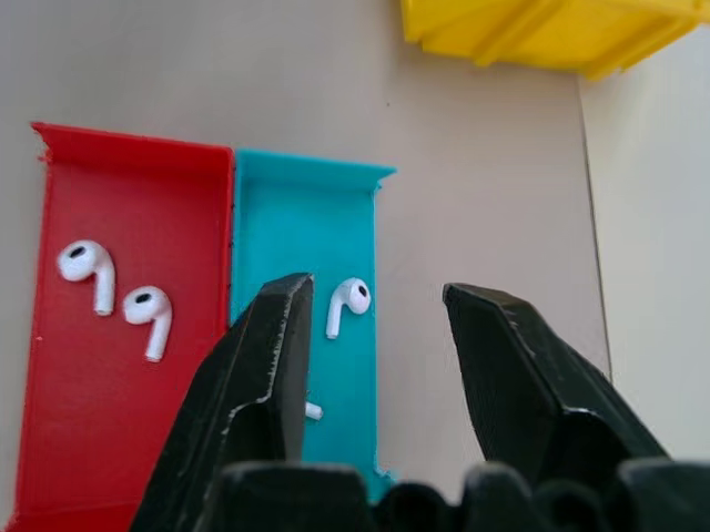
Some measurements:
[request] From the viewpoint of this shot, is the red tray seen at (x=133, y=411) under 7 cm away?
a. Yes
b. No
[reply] b
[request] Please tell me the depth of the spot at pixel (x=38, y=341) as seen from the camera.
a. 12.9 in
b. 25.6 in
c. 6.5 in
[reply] c
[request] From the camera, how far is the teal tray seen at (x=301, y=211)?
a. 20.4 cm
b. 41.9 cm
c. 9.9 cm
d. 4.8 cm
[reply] a
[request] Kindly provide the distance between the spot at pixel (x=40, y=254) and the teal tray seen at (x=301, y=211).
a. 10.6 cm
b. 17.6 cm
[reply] a
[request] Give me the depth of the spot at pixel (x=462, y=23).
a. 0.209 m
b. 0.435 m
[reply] a
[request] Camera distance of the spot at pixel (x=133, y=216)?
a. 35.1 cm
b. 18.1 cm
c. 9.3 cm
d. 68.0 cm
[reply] b
